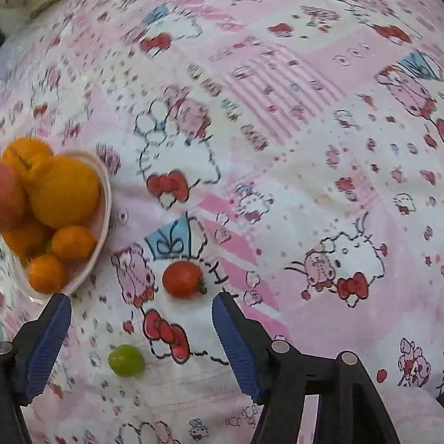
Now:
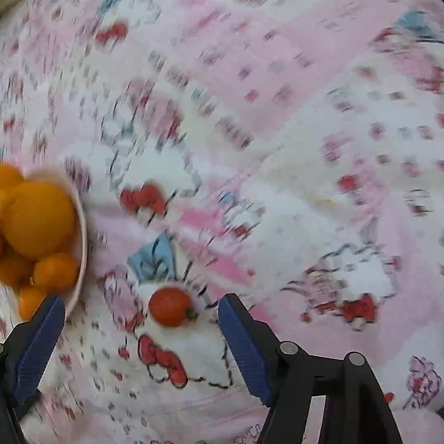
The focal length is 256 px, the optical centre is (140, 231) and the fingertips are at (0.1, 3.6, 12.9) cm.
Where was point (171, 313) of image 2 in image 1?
[184, 284]
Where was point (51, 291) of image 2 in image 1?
[66, 262]
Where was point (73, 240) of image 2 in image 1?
[92, 217]
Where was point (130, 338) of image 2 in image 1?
[137, 312]
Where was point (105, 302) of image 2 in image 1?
[117, 277]
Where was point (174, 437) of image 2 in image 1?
[167, 416]
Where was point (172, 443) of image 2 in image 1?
[164, 424]
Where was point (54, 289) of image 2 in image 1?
[69, 258]
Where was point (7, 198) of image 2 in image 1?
[43, 163]
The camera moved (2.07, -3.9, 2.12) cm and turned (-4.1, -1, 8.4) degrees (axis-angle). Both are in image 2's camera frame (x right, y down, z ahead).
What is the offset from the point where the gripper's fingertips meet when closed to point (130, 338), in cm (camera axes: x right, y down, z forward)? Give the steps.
In image 1: (137, 312)
Lens distortion: too large to triangulate
Estimated depth ≈ 22.4 cm
Right of the camera ≈ -0.9 cm
Down from the camera ≈ 10.0 cm
From the fingertips = (right, down, depth) − fingertips = (-0.9, 10.0, 22.4) − (0.1, 3.6, 12.9) = (-1.0, 6.4, 9.5) cm
Between the fingers? no
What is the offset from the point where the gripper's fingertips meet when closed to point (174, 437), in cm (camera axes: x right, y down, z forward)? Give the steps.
In image 1: (167, 416)
Lens distortion: too large to triangulate
Estimated depth ≈ 17.7 cm
Right of the camera ≈ 3.1 cm
Down from the camera ≈ 18.9 cm
From the fingertips = (right, down, depth) − fingertips = (3.1, 18.9, 17.7) − (0.1, 3.6, 12.9) = (3.0, 15.3, 4.8) cm
Between the fingers? no
